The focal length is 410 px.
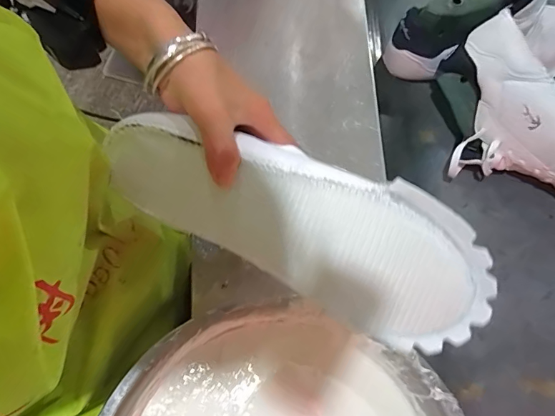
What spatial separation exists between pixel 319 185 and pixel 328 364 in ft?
0.68

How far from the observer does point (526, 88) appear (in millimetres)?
477

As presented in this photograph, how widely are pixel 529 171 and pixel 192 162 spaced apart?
17.28 inches

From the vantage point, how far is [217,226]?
0.31m

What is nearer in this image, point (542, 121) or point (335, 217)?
point (335, 217)

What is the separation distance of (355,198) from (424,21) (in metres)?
0.37

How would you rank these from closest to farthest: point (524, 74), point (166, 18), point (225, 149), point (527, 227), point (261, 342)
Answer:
1. point (225, 149)
2. point (166, 18)
3. point (261, 342)
4. point (524, 74)
5. point (527, 227)

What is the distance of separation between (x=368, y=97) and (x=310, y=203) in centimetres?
31.4

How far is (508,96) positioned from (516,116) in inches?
1.00

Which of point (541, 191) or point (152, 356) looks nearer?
point (152, 356)

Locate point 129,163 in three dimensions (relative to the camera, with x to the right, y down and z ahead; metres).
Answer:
(-0.112, -0.034, 0.310)

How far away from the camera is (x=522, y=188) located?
1.829ft

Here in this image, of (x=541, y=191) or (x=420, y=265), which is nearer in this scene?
(x=420, y=265)

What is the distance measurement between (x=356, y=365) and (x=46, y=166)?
323 mm

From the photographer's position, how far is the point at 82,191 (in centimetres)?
25.0

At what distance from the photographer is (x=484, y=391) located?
1.570 feet

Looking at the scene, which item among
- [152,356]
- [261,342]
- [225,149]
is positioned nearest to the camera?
[225,149]

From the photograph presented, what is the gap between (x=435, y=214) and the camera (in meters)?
0.28

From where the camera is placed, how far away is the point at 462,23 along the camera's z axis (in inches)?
20.43

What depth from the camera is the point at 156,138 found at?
0.30 metres

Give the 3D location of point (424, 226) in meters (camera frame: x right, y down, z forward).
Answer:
(0.100, 0.012, 0.282)

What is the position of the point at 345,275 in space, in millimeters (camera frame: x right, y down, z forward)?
(49, 48, 295)

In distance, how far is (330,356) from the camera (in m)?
0.41
